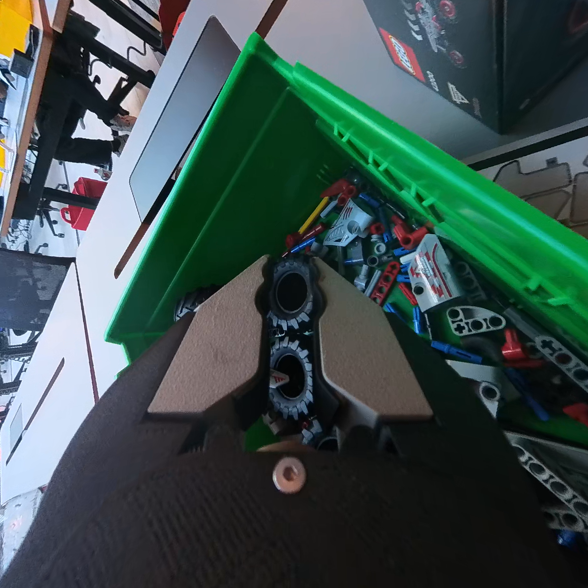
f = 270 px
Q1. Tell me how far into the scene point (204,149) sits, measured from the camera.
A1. Roughly 132 mm.

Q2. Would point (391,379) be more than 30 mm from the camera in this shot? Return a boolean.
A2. True

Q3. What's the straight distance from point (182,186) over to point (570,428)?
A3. Roughly 219 mm.

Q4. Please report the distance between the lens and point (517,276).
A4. Roughly 96 mm.

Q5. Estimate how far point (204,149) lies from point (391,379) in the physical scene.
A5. Roughly 131 mm.

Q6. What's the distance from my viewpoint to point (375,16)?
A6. Roughly 141 mm.

